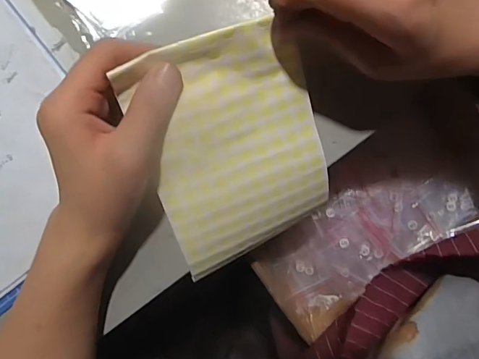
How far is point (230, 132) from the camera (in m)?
0.286
